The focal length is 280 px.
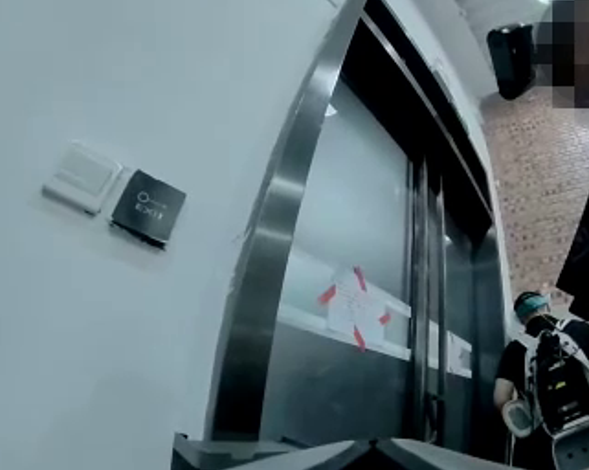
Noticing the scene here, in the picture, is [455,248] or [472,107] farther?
[472,107]

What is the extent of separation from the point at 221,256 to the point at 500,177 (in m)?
3.572

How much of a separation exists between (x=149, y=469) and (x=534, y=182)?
12.116 feet

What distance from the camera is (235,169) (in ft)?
1.815

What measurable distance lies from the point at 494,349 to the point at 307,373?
5.422 feet

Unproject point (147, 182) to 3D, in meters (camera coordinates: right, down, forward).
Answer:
(-0.222, -0.084, 0.431)

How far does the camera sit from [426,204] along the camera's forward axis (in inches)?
55.25

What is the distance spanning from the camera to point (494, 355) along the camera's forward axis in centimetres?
148.5

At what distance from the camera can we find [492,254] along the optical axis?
75.27 inches

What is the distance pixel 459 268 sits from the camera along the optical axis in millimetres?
1758

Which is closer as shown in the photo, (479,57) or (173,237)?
(173,237)

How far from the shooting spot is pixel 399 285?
3.745 feet

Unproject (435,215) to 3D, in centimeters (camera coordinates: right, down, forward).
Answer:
(84.8, -15.1, 157.7)

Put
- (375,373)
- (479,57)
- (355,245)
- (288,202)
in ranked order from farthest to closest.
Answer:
(479,57)
(355,245)
(375,373)
(288,202)

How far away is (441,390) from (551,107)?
13.546 ft

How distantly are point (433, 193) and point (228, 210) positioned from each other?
154.2 cm

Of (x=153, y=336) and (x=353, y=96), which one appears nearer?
(x=153, y=336)

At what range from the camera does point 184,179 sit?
481mm

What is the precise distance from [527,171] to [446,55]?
2076mm

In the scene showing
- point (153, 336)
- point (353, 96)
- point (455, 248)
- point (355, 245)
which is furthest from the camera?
point (455, 248)

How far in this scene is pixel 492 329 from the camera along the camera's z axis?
1.598 meters

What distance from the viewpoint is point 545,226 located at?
2095mm

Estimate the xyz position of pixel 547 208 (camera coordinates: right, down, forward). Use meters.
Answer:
(2.554, -0.447, 2.172)
